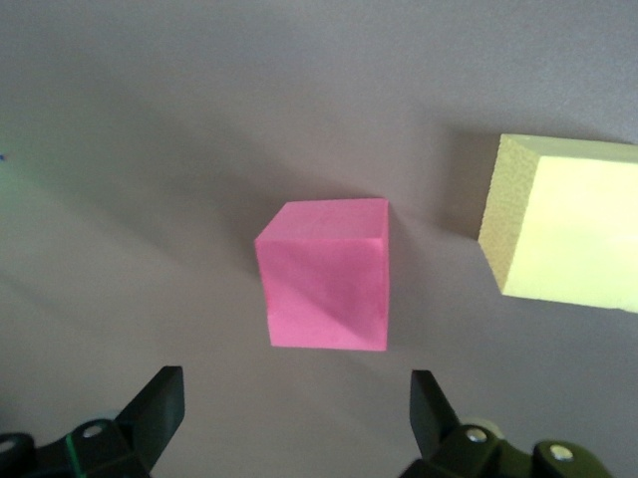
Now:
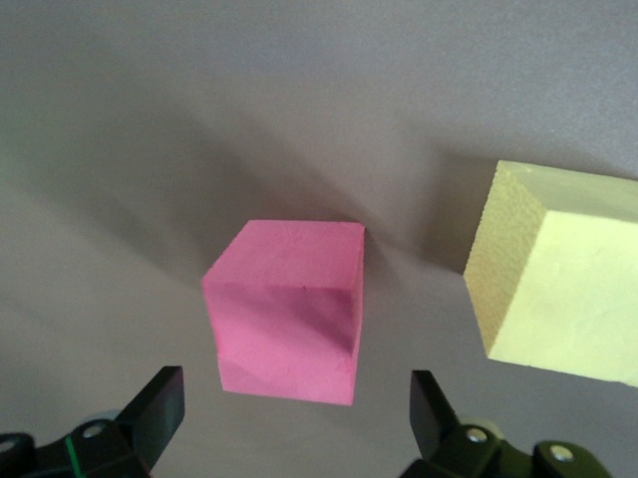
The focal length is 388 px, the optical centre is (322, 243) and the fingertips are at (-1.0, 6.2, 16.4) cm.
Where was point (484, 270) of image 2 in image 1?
[495, 227]
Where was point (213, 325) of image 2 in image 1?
[264, 282]
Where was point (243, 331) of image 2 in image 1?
[289, 286]
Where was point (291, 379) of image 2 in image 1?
[332, 329]
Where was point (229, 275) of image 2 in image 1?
[277, 236]
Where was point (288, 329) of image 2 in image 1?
[327, 283]
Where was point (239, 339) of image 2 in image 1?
[286, 294]
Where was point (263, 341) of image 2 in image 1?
[307, 294]
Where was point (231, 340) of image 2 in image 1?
[279, 295]
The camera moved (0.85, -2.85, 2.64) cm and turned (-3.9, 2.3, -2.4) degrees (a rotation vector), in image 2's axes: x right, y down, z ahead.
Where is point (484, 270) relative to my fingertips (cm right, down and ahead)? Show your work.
In image 1: (495, 227)
Lens distortion: small
With the camera's turn undone = (495, 227) rotated by (3.9, -2.3, 2.4) degrees = (478, 208)
Shift in y = 208 - 270 = -62 px
Pixels from centre = 208 - 243 = -35 px
Depth = (focal length * move down - pixels from centre * move ahead) / shift = (388 * (-2.85) - (-35) * 2.64) / (-62) = (-1105.8 - (-92.4)) / (-62) = -1013.4 / (-62) = 16.3 cm
Right of the camera = (x - centre x) * depth / focal length = (484 - 322) * 16.3 / 388 = 6.8 cm
Down from the camera = (y - centre y) * depth / focal length = (270 - 243) * 16.3 / 388 = 1.1 cm
From the fingertips = (right, down, depth) - fingertips = (6.8, 1.1, 16.3) - (-1.0, 6.2, 16.4) = (7.8, -5.1, -0.1) cm
Between the fingers? no
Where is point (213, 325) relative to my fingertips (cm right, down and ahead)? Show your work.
In image 1: (264, 282)
Lens distortion: small
With the camera's turn undone = (264, 282) rotated by (3.9, -2.3, 2.4) degrees = (247, 253)
Shift in y = 253 - 325 = -72 px
Pixels from centre = 253 - 243 = 10 px
Depth = (focal length * move down - pixels from centre * move ahead) / shift = (388 * (-2.85) - 10 * 2.64) / (-72) = (-1105.8 - 26.4) / (-72) = -1132.2 / (-72) = 15.7 cm
Right of the camera = (x - centre x) * depth / focal length = (213 - 322) * 15.7 / 388 = -4.4 cm
Down from the camera = (y - centre y) * depth / focal length = (325 - 243) * 15.7 / 388 = 3.3 cm
From the fingertips = (right, down, depth) - fingertips = (-4.4, 3.3, 15.7) - (-1.0, 6.2, 16.4) = (-3.4, -2.9, -0.7) cm
Between the fingers? no
